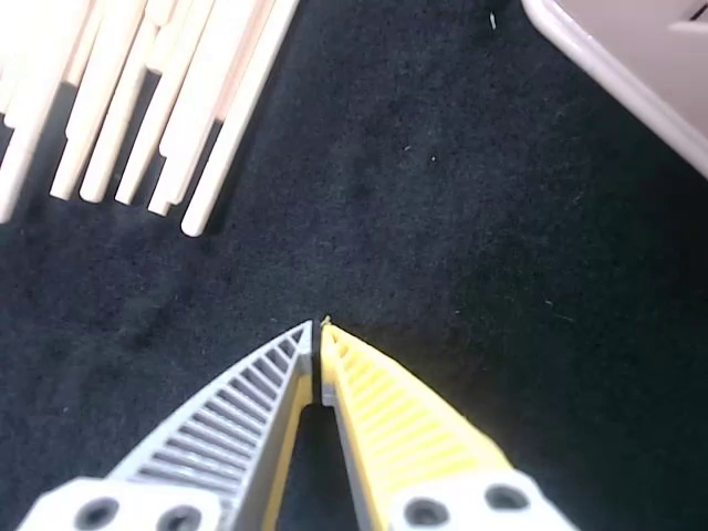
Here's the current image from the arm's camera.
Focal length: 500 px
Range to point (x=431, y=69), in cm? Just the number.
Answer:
14.8
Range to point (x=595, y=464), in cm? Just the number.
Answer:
14.1
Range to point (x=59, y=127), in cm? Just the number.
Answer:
16.8
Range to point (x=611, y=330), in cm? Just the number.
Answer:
14.2
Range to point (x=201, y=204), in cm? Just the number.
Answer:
15.9
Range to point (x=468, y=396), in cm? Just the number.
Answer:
14.4
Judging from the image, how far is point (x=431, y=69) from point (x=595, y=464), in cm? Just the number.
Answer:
12.2
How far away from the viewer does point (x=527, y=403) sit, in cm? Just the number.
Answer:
14.3
